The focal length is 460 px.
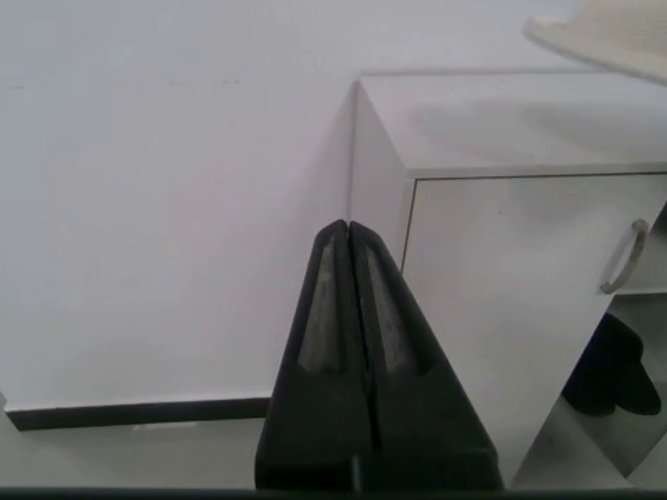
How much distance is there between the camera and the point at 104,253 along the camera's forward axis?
2.359 feet

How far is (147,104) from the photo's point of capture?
0.589 metres

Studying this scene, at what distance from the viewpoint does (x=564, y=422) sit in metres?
0.925

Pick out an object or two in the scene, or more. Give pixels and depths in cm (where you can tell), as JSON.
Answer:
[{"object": "white door", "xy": [493, 320], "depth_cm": 53.0}, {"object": "metal handle", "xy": [634, 256], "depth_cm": 47.5}, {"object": "cream slippers", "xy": [648, 35]}, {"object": "dark slippers", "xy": [619, 375], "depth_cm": 73.2}, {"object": "cabinet", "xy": [507, 125], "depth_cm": 48.7}]

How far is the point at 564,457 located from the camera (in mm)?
872

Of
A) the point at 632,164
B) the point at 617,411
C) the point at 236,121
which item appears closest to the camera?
the point at 632,164

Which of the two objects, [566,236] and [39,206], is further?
[39,206]

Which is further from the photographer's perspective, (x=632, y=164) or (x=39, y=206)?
(x=39, y=206)

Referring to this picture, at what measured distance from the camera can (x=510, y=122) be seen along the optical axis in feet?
1.621

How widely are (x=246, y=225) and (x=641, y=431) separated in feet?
2.515

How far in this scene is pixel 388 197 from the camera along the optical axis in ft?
1.531

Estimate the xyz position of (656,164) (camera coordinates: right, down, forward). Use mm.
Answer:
(299, -79, 429)

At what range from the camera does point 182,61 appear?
0.564 metres

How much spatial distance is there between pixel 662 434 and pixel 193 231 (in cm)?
83.5

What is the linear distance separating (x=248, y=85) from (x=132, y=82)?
148 millimetres

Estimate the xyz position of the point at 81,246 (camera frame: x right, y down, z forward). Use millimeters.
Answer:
(-406, -6, 706)

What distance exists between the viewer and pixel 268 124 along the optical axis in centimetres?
62.8

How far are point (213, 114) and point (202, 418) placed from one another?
704 millimetres
